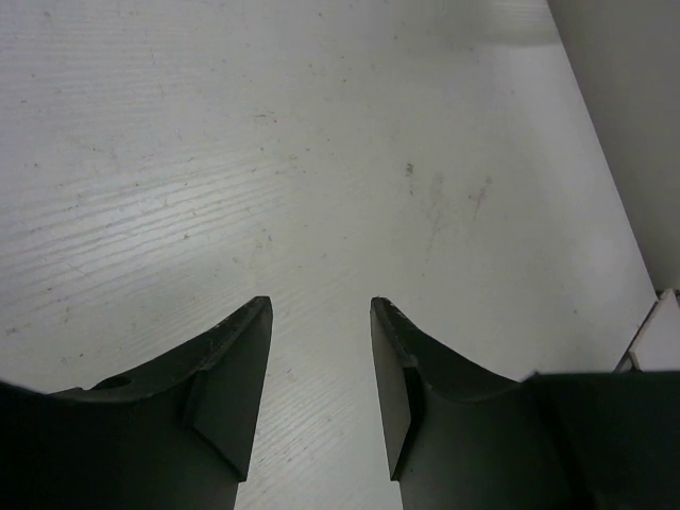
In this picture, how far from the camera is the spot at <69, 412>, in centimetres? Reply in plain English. About 4.3 centimetres.
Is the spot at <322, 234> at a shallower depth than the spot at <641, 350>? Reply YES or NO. YES
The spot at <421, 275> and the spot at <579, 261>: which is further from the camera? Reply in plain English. The spot at <579, 261> is deeper.
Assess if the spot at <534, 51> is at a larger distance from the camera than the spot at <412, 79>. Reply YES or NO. YES
